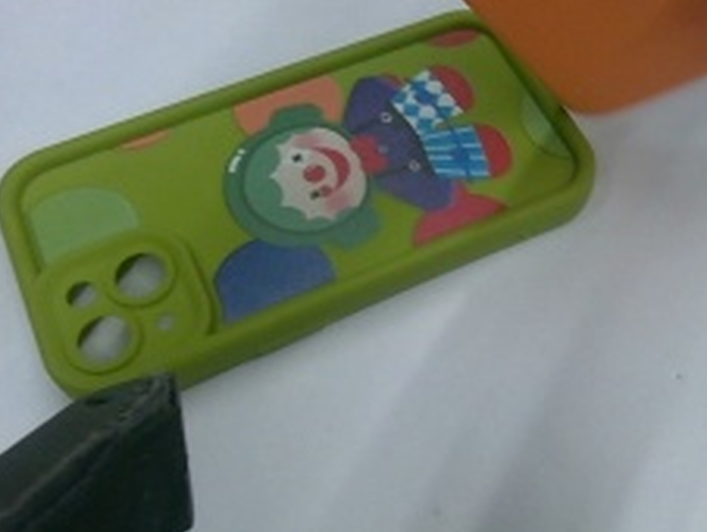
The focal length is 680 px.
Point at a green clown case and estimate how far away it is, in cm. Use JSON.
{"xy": [295, 198], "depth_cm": 17.8}
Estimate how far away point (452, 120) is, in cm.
19.0
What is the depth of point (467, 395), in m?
0.171
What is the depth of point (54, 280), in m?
0.165
